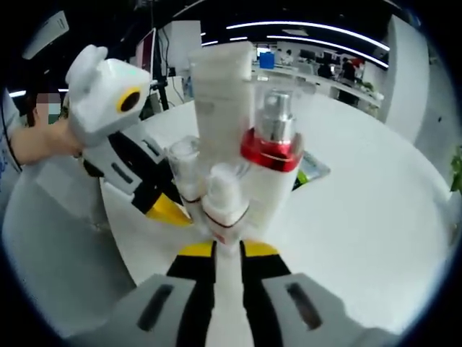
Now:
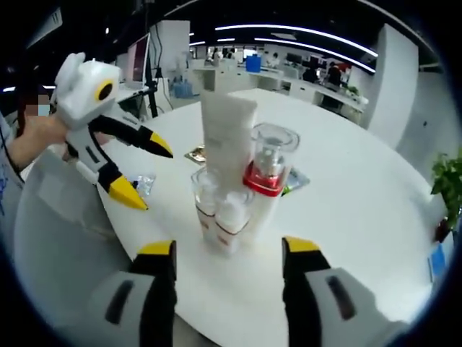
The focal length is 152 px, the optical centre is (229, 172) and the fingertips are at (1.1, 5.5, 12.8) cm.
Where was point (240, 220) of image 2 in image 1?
[235, 206]
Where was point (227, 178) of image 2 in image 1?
[222, 152]
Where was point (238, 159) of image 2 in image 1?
[234, 124]
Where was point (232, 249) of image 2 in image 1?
[231, 247]
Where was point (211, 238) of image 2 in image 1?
[202, 233]
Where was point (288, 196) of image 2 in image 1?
[305, 187]
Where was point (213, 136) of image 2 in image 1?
[202, 99]
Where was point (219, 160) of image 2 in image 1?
[211, 130]
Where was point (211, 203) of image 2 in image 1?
[191, 182]
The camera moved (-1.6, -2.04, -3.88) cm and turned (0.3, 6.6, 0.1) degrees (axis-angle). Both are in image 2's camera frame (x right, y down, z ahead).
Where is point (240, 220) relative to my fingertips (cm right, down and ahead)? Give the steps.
Match in image 1: (235, 206)
Lens distortion: small
Without the rotation = (235, 206) rotated by (-0.3, -6.6, -0.1) degrees = (218, 207)
Parallax in x = 218 - 240 = -22 px
Pixels from centre = 218 - 229 = -11 px
Depth = (focal length × move right - pixels from centre × move ahead) / parallax = (152 × (-1.6) - (-11) × (-3.88)) / (-22) = (-243.2 - 42.68) / (-22) = -285.88 / (-22) = 13.0 cm
Right of the camera ≈ 1.0 cm
Down from the camera ≈ 4.3 cm
Offset = (right, down, depth) - fingertips = (1.0, 4.3, 13.0) - (1.1, 5.5, 12.8) = (-0.1, -1.2, 0.2) cm
Between the fingers? maybe
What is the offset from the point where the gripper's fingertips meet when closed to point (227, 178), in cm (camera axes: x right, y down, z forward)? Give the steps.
Match in image 1: (222, 152)
Lens distortion: small
Without the rotation = (222, 152) rotated by (-0.3, -6.6, -0.1) degrees = (204, 153)
Parallax in y = 153 - 178 = -25 px
Pixels from centre = 153 - 172 = -19 px
Depth = (focal length × move down - pixels from centre × move ahead) / parallax = (152 × (-2.04) - (-19) × (-3.88)) / (-25) = (-310.08 - 73.72) / (-25) = -383.8 / (-25) = 15.4 cm
Right of the camera = (x - centre x) × depth / focal length = (227 - 229) × 15.4 / 152 = -0.2 cm
Down from the camera = (y - centre y) × depth / focal length = (178 - 172) × 15.4 / 152 = 0.6 cm
Offset = (right, down, depth) - fingertips = (-0.2, 0.6, 15.4) - (1.1, 5.5, 12.8) = (-1.3, -4.9, 2.6) cm
Between the fingers? no
